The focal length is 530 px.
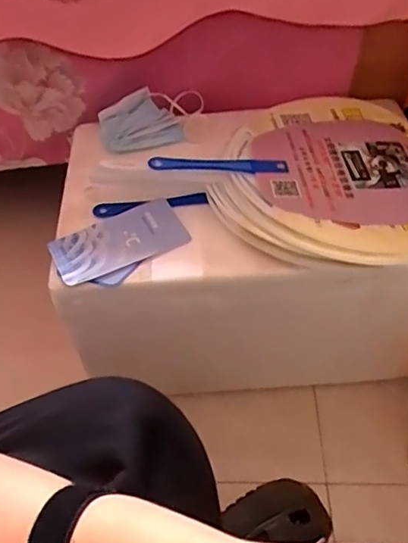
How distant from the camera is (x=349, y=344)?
55.7cm

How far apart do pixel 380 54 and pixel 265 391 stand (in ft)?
1.259

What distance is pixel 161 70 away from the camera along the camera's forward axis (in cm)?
58.5

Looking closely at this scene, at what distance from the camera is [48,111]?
0.617m

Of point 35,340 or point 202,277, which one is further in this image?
point 35,340

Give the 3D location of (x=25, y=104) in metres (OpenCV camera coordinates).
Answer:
(-0.213, -0.199, 0.626)

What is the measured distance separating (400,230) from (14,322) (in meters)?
0.777

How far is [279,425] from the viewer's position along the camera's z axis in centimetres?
59.1

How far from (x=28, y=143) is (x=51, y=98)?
0.083m

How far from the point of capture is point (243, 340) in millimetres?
547

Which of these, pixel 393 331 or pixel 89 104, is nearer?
pixel 393 331

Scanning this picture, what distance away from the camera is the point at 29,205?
31.63 inches

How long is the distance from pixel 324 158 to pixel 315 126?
0.210ft

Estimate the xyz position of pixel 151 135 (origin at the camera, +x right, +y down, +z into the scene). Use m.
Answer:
(-0.057, -0.148, 0.572)

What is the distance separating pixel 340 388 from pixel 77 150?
39.7cm

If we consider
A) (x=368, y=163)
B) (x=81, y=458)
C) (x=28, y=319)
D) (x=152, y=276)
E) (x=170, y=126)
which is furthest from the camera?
(x=28, y=319)

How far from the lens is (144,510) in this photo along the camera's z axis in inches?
8.99

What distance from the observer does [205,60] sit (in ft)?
1.914

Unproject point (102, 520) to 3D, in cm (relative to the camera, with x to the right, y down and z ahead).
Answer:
(-4.4, 10.7, 22.5)

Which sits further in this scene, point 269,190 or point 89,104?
point 89,104

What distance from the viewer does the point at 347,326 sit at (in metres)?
0.534

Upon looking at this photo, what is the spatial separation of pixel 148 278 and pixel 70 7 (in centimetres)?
32.5

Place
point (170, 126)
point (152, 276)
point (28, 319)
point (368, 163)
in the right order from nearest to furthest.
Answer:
point (152, 276) < point (368, 163) < point (170, 126) < point (28, 319)
